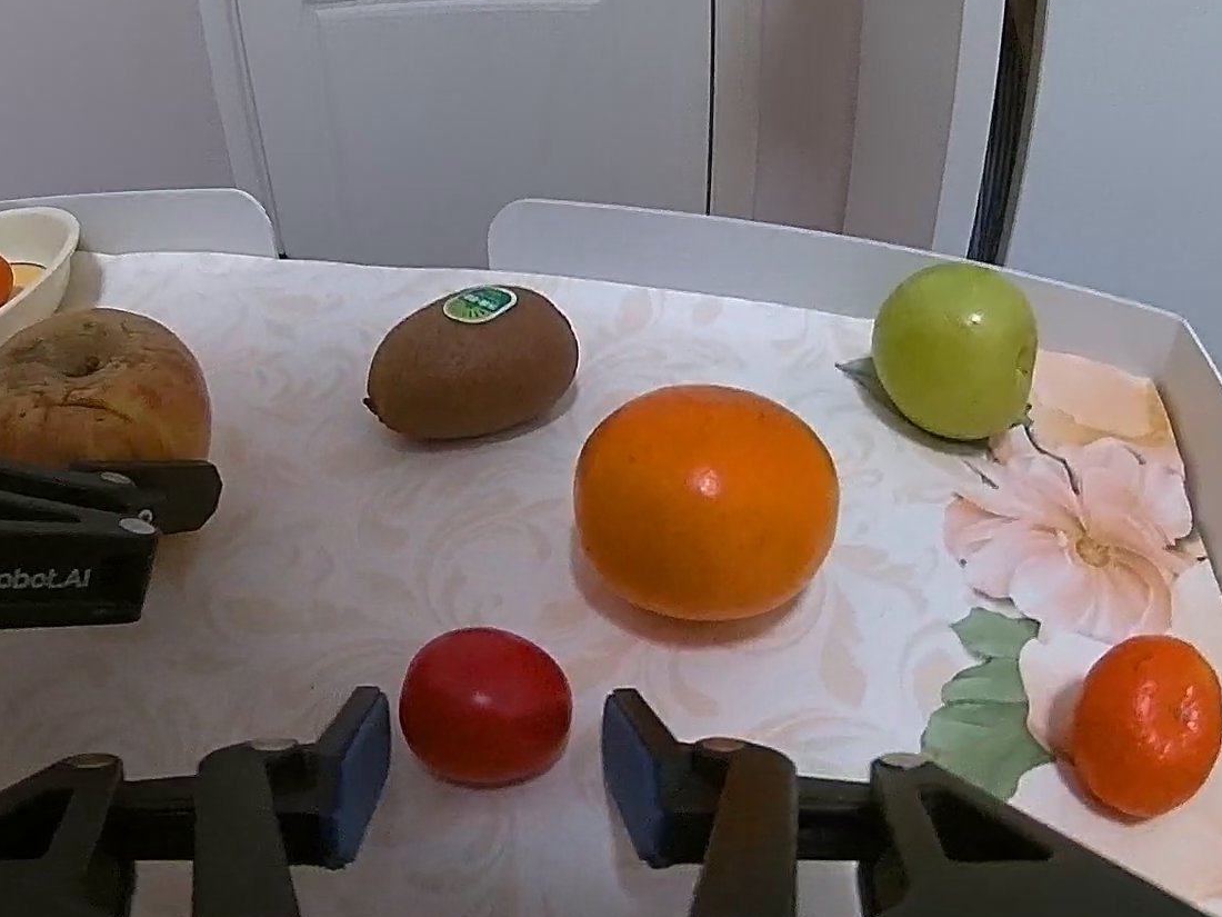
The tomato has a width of 33 millimetres.
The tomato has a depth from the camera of 151 millimetres.
